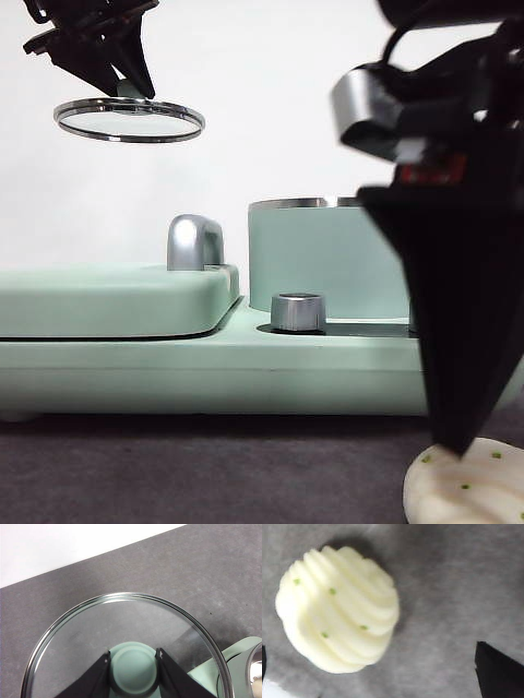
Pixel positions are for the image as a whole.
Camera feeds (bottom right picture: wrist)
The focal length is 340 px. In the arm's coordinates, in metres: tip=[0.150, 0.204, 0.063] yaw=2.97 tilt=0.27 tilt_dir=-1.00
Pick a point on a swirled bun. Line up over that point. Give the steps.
Swirled bun: at (339, 610)
Where the gripper would land: (379, 639)
Error right in the image ≈ -0.015 m
Error up in the image ≈ 0.013 m
Image right, in the arm's axes = (cos(yaw), sin(yaw)) = (cos(2.97), sin(2.97)) = (-0.985, 0.171)
Image up, in the arm's axes = (-sin(yaw), cos(yaw)) = (-0.171, -0.985)
Move = error right × image right + error up × image up = -0.015 × (-0.985, 0.171) + 0.013 × (-0.171, -0.985) = (0.013, -0.015) m
Goal = tip + move = (0.150, 0.204) + (0.013, -0.015) = (0.163, 0.189) m
Length of the move = √(0.013² + (-0.015)²) = 0.01985 m
Lined up before the move (within 0.02 m)? 0.01985 < 0.02, so yes
